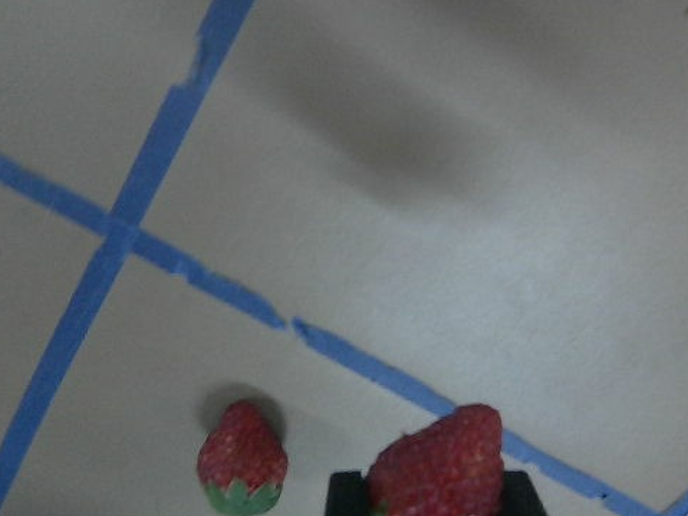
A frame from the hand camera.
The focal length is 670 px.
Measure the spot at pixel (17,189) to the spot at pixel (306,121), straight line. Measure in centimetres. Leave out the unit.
9.5

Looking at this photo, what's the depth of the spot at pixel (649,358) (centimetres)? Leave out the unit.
23.1

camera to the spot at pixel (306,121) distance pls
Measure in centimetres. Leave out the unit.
20.4

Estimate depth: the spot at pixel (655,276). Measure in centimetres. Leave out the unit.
21.8

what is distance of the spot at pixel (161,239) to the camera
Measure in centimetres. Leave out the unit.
22.3

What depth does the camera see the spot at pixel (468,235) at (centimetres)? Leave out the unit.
21.6

